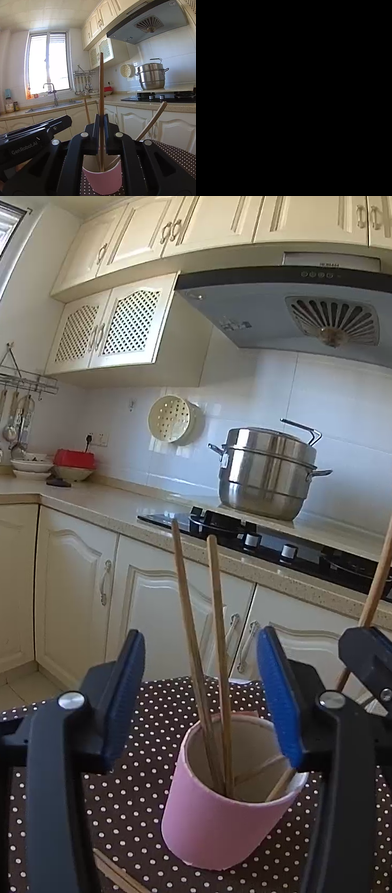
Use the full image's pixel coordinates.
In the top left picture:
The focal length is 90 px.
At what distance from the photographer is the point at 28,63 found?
1.323 metres

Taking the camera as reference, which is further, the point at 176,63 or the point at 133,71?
the point at 133,71

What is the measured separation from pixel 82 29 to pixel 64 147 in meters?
2.189

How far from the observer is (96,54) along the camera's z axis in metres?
1.560

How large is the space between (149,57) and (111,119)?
0.946m

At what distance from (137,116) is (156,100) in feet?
0.662

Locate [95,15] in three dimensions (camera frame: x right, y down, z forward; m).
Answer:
(-0.059, -1.386, 1.114)

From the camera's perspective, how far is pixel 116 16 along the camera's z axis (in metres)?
0.772

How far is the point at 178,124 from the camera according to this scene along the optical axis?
1.284ft

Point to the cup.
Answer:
(105, 179)

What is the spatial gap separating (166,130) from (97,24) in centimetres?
160.5

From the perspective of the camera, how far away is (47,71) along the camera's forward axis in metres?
1.500

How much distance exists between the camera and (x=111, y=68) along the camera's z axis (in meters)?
1.742

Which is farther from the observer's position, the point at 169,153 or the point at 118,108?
the point at 118,108

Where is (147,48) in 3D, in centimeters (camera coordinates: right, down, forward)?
(66.2, -65.5, 99.7)

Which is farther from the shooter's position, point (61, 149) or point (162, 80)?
point (162, 80)

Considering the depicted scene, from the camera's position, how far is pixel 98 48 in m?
1.462

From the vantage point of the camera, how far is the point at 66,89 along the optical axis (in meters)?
1.698
